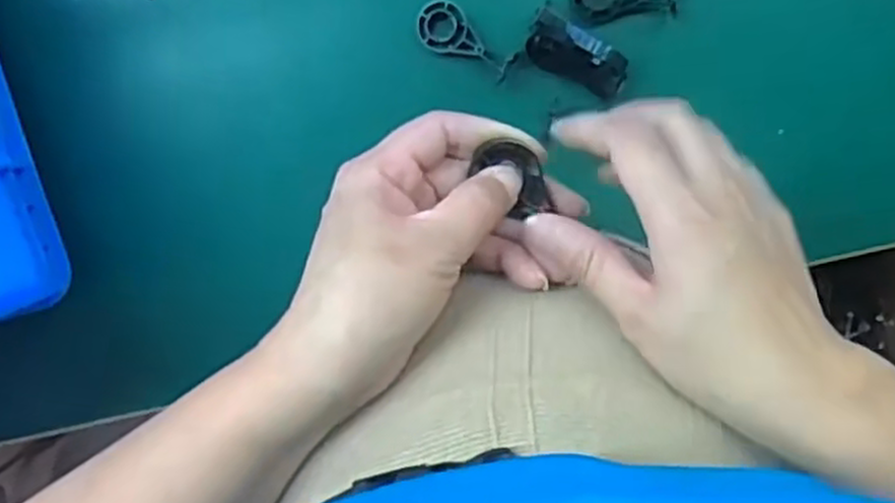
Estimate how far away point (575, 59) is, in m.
0.47
